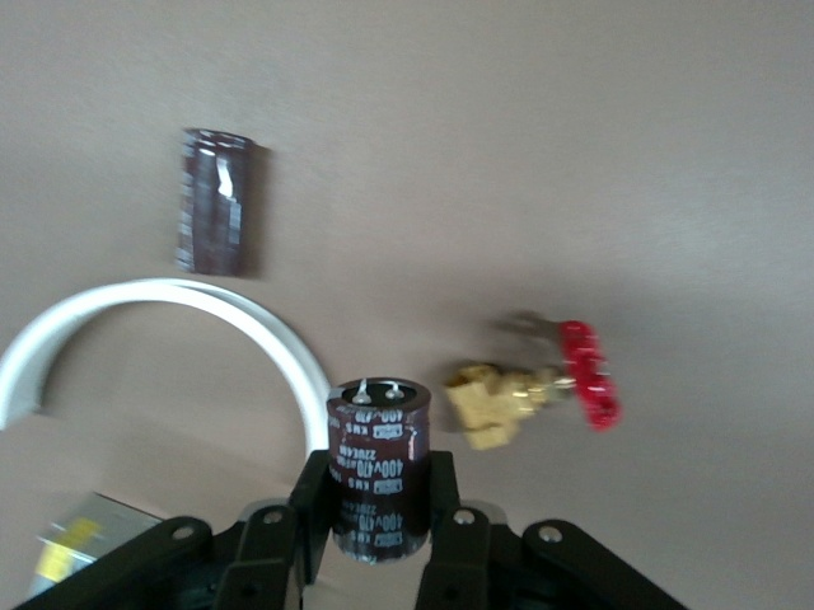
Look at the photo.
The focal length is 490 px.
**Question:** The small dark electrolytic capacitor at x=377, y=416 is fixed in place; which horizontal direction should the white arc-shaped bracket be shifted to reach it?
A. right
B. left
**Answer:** A

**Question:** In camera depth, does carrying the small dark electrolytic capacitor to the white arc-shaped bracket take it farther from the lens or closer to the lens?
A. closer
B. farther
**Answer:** B

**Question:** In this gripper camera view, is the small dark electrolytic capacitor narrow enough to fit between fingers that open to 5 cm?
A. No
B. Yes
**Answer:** B

